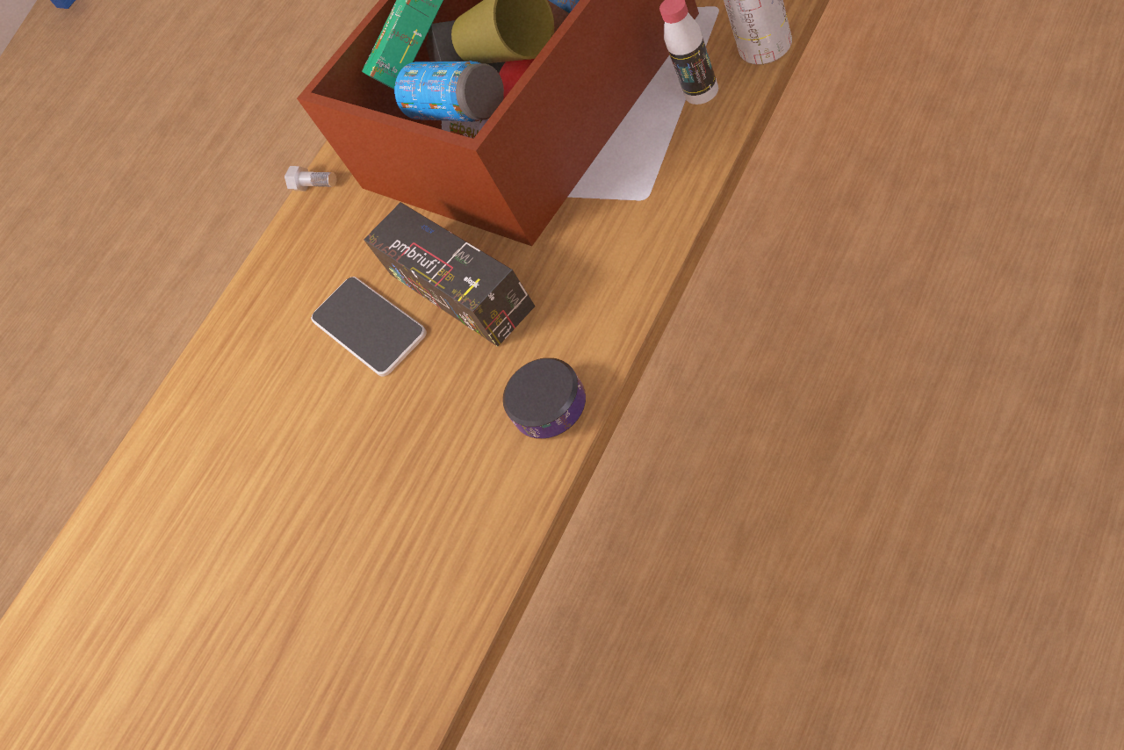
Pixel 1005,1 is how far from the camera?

2.41 m from the camera.

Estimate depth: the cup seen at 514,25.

1.38 m or so.

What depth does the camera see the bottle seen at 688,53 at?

Depth: 1.34 m.

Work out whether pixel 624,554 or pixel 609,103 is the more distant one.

Farther: pixel 624,554

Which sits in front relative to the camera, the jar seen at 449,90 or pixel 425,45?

Pretty sure it's the jar seen at 449,90.

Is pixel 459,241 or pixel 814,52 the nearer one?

Closer: pixel 459,241

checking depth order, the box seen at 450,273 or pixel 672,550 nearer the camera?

Looks like the box seen at 450,273.

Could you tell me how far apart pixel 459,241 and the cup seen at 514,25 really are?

0.28 m

